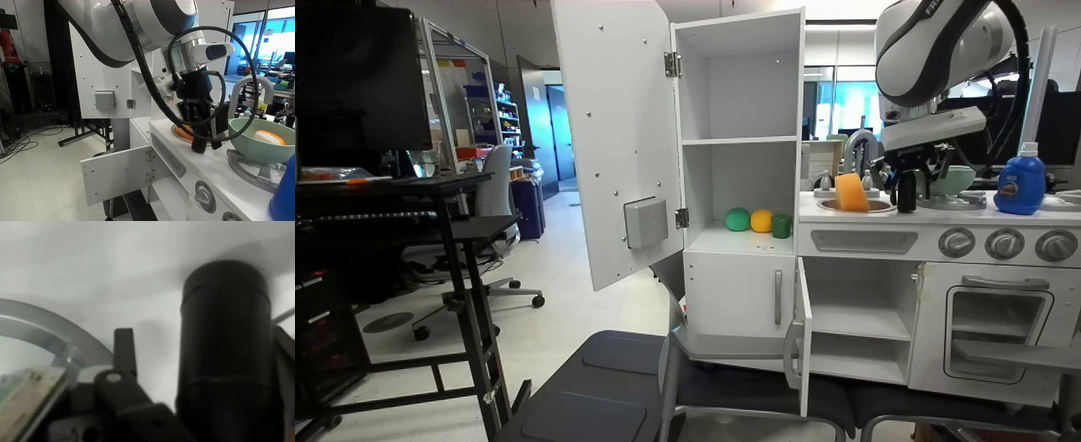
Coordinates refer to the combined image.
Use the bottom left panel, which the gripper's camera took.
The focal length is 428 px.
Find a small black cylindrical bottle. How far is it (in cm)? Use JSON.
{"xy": [225, 333], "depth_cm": 14.2}
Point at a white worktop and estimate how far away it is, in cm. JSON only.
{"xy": [156, 361], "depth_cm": 20.4}
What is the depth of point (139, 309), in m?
0.19
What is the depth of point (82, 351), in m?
0.20
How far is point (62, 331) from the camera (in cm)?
19.8
